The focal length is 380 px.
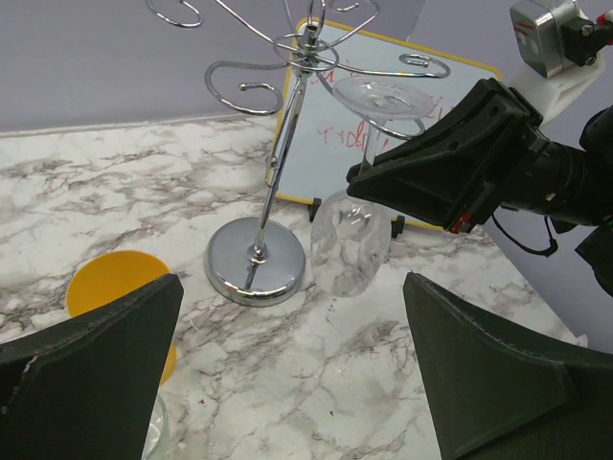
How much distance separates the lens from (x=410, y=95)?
275 mm

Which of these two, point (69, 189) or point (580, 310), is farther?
point (580, 310)

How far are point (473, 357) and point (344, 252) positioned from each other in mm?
223

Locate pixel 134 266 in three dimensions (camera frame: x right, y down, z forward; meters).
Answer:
(-0.159, 0.029, 0.340)

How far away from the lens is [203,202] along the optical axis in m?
0.60

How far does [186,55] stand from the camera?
0.65 meters

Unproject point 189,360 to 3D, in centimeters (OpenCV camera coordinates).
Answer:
(-14.5, 15.1, 44.8)

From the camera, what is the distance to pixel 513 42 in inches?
25.67

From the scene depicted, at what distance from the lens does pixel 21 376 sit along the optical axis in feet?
0.22

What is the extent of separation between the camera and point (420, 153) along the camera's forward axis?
268 millimetres

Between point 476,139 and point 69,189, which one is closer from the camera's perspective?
point 476,139

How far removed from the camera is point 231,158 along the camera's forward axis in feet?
2.24

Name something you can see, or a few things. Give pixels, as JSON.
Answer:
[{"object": "clear glass", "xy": [351, 244]}, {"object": "chrome wire rack", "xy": [257, 273]}]

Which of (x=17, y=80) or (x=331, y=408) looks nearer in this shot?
(x=331, y=408)

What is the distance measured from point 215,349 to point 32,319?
21.4 cm

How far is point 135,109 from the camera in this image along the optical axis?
0.68m

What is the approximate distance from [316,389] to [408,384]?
0.421 feet

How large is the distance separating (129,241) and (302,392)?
1.031 feet
